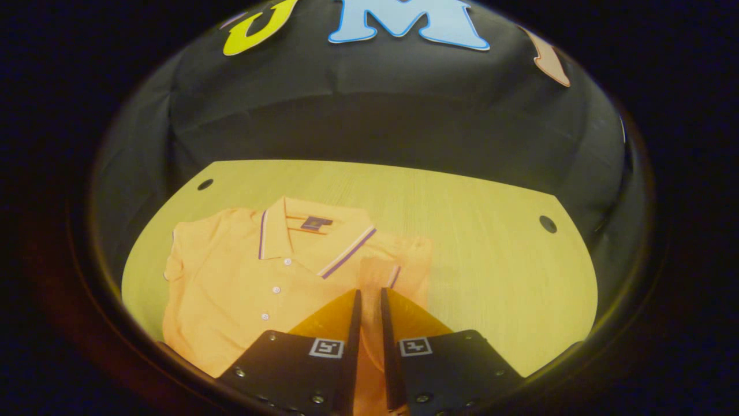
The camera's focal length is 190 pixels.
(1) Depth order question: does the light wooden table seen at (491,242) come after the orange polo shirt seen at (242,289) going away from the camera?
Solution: Yes
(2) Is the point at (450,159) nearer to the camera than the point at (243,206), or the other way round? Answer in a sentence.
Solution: Checking the point at (243,206) against the point at (450,159), the one with less depth is the point at (243,206).
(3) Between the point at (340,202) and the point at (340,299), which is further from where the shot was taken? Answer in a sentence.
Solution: Of the two, the point at (340,299) and the point at (340,202), the farther is the point at (340,202).
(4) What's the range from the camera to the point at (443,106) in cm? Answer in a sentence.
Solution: Relative to the camera, the point at (443,106) sits at a depth of 29.4cm.
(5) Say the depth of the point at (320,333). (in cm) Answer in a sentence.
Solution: The point at (320,333) lies at roughly 7.8cm from the camera.
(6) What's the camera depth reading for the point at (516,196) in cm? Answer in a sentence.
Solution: The point at (516,196) has a depth from the camera of 31.8cm.
